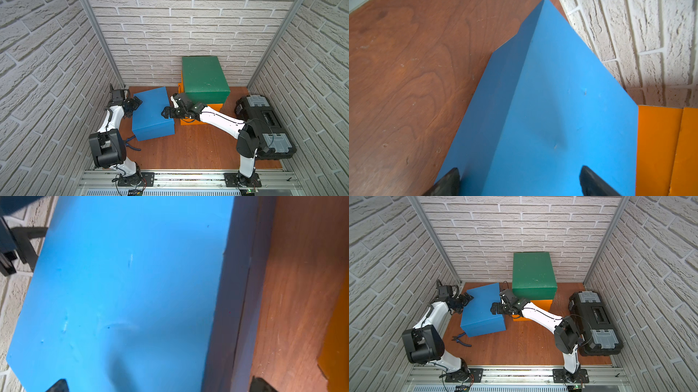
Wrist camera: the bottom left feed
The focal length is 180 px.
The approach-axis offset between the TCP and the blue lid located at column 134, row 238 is 5 centimeters.
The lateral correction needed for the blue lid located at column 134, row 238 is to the left.
